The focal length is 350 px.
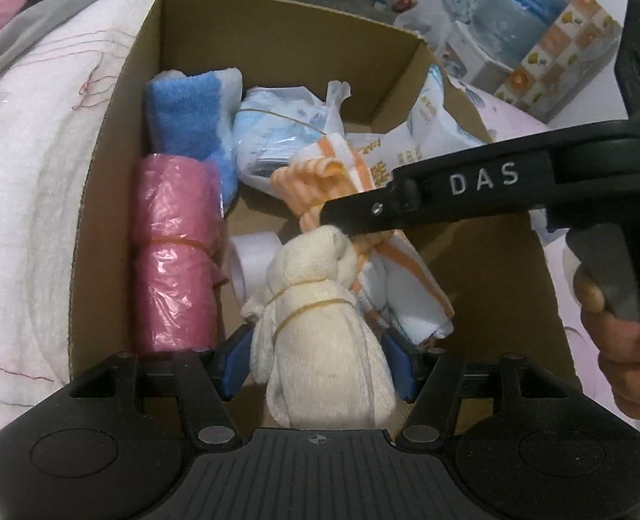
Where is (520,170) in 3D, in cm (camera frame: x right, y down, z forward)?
(5.0, -2.2, 7.3)

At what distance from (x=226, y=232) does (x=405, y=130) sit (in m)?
0.141

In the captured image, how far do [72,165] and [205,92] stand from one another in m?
0.093

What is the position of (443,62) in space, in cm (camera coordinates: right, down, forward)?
(47.5, -75.4, 111.2)

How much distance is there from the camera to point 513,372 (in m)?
0.081

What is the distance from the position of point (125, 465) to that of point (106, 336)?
0.079 meters

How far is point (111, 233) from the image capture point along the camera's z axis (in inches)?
5.06

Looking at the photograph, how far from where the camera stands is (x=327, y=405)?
102mm

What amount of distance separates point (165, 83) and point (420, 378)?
0.669 feet

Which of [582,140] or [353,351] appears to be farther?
[353,351]

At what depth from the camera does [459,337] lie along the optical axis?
222mm

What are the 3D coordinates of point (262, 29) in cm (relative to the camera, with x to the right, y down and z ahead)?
(-4.3, -17.2, 21.6)

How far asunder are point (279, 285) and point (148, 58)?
0.168 metres

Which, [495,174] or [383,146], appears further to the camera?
[383,146]

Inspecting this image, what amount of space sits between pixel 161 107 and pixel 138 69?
3.3 cm

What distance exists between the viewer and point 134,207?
166 mm

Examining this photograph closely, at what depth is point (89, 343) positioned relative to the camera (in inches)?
3.62

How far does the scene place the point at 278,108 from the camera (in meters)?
0.243

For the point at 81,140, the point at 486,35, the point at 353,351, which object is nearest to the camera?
the point at 353,351

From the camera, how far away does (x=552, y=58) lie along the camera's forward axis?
0.730 meters

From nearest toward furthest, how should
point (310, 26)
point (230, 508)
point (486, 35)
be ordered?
point (230, 508) → point (310, 26) → point (486, 35)

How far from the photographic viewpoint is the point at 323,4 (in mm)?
1419

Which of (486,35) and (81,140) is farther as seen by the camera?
(486,35)
